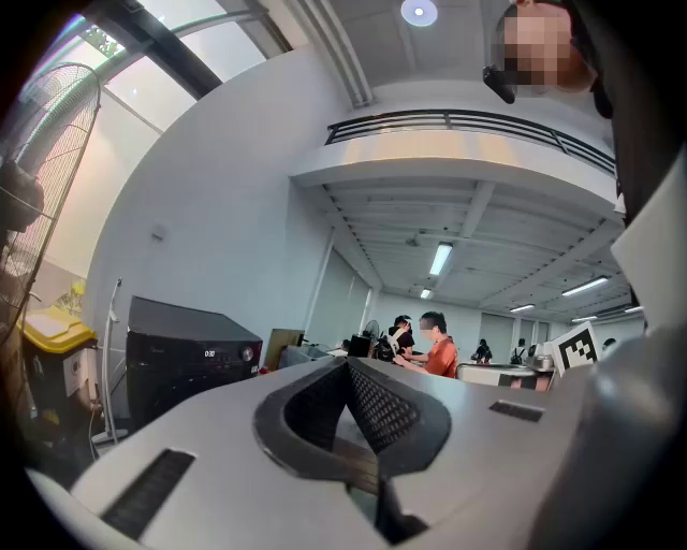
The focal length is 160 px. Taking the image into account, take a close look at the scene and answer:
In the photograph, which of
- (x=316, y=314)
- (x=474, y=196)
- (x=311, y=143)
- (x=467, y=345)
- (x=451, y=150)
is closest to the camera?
(x=451, y=150)

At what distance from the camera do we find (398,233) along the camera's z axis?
269.7 centimetres

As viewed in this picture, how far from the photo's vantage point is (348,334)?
184.44 inches

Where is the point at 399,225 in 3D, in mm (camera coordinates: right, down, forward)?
(906, -848, 2453)

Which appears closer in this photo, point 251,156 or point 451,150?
point 451,150

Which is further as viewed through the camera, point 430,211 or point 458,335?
point 458,335

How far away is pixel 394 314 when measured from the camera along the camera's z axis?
19.737ft

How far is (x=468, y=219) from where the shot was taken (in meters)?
1.71

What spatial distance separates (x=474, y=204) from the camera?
145.0 cm

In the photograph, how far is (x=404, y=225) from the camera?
7.949 ft

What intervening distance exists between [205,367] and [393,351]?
164.3 cm

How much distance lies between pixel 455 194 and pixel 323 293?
2.60 m

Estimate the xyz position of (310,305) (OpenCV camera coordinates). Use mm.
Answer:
(-503, 431, 2434)

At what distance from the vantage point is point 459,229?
6.710 feet

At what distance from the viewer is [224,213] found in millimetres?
1101

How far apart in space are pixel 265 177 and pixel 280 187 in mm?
215

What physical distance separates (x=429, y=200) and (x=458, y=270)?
91.38 inches

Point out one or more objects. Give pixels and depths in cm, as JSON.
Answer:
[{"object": "dial", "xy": [248, 351], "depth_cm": 67.1}, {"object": "lit display", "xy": [209, 353], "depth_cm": 50.9}]
